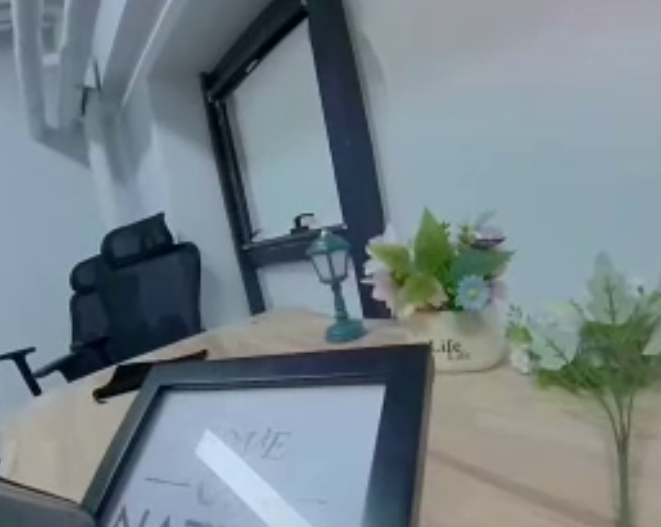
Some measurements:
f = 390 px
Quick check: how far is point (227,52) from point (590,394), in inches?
72.2 inches
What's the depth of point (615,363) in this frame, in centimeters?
29.4 centimeters
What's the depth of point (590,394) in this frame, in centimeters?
31.2 centimeters
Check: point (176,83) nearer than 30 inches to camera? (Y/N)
N
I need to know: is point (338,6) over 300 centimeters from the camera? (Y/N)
N
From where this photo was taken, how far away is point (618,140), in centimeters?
63.4 centimeters
